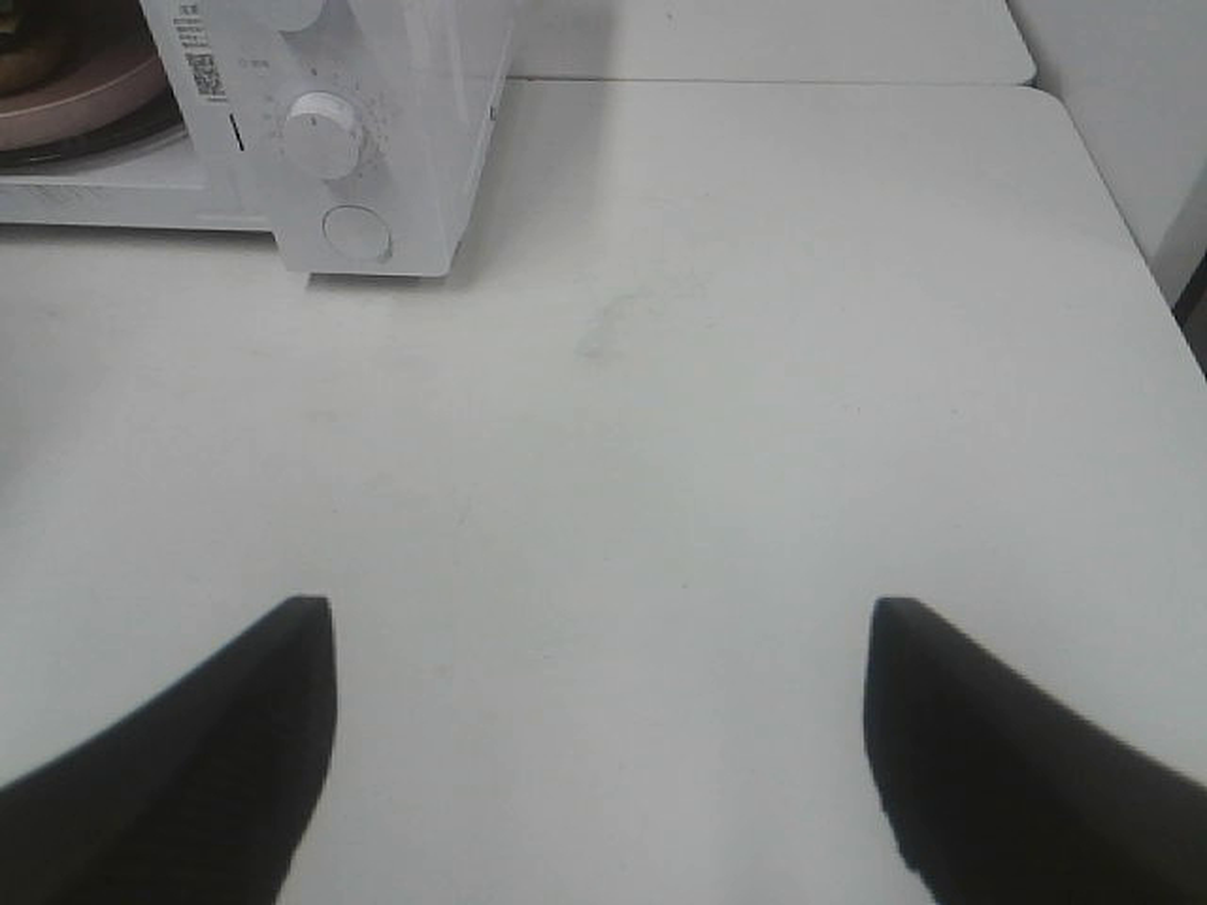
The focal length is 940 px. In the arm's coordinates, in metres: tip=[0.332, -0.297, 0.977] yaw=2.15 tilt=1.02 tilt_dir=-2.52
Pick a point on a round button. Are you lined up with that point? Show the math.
Round button: pixel (325, 132)
Spot straight below the gripper: below the image
Error right in the image ~ -0.135 m
Error up in the image ~ 0.329 m
Image right, in the arm's axes = (cos(yaw), sin(yaw)) = (cos(2.15), sin(2.15)) = (-0.547, 0.837)
Image up, in the arm's axes = (-sin(yaw), cos(yaw)) = (-0.837, -0.547)
Move = error right * image right + error up * image up = -0.135 * (-0.547, 0.837) + 0.329 * (-0.837, -0.547) = (-0.202, -0.293) m
Goal = tip + move = (0.332, -0.297) + (-0.202, -0.293) = (0.130, -0.590) m
Distance to move = sqrt((-0.202)**2 + (-0.293)**2) = 0.356 m
Lined up (within 0.02 m)? 0.356 >= 0.02, so no
